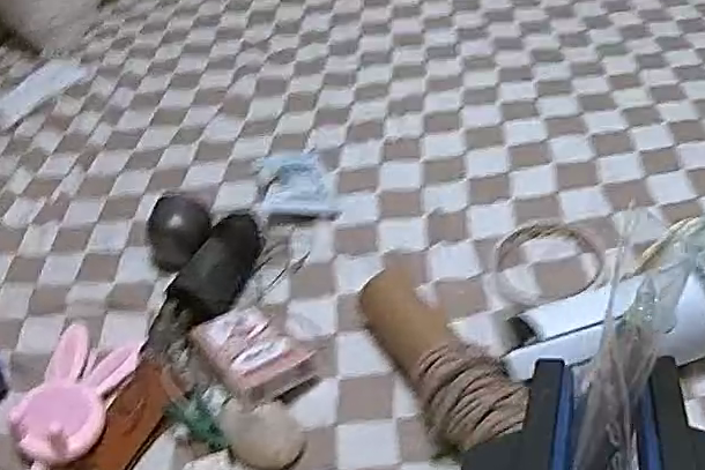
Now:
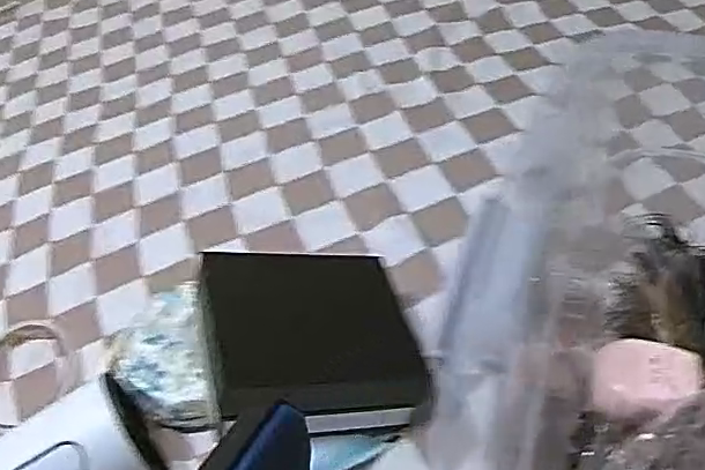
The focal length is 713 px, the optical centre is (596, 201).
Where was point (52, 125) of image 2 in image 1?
[520, 71]
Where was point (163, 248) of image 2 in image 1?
[670, 187]
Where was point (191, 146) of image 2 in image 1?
[673, 113]
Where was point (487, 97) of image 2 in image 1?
out of view
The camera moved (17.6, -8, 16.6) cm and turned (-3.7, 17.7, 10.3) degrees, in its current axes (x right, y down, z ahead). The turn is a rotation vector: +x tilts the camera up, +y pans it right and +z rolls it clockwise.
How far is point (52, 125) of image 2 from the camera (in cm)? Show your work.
Same point in image 1: (520, 71)
Lens distortion: too large to triangulate
Depth ~ 52.4 cm
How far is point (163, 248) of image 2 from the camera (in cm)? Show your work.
Same point in image 1: (670, 187)
Lens distortion: too large to triangulate
Depth ~ 44.0 cm
